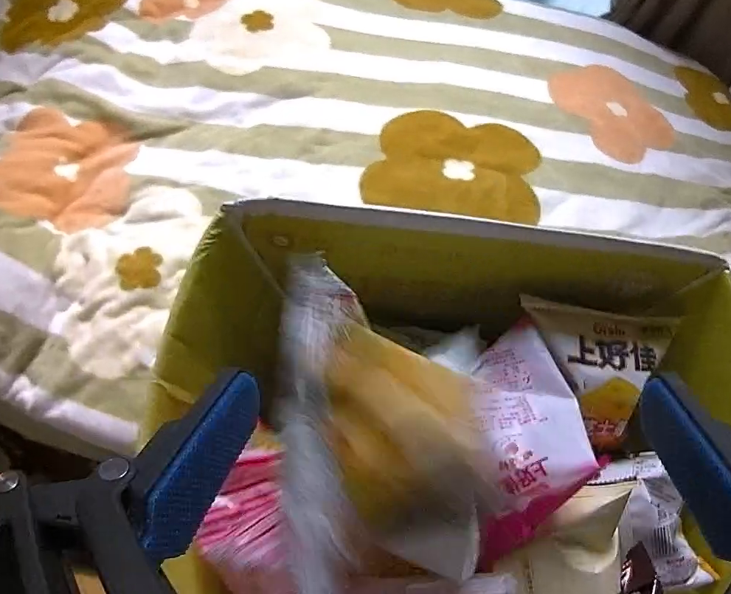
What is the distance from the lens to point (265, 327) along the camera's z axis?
0.28 meters

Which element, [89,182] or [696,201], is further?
[696,201]

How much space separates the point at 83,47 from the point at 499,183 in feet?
2.67

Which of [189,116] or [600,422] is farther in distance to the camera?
[189,116]

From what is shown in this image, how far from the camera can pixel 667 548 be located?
0.18 meters

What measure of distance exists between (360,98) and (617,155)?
18.72 inches

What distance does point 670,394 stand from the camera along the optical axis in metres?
0.09

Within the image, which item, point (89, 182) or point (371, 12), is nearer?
point (89, 182)

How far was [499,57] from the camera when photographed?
0.78 metres

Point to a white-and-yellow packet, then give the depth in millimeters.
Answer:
(606, 375), 225 millimeters

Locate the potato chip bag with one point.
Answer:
(377, 443)

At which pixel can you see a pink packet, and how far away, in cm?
(525, 428), 19.4 cm

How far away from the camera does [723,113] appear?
79.3 centimetres

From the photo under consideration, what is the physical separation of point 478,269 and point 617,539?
17.0cm

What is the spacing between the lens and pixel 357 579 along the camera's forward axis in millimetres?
181

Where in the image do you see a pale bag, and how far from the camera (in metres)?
(569, 589), 0.173 metres

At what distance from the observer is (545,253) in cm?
22.9

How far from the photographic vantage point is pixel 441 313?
11.56 inches

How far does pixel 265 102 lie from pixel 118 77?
11.57 inches

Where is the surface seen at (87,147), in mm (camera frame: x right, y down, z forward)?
(-456, -214, 598)

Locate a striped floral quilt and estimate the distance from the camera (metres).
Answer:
[318, 118], 0.689 metres

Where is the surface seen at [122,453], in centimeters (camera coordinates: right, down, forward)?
(-29.3, 18.8, 46.0)
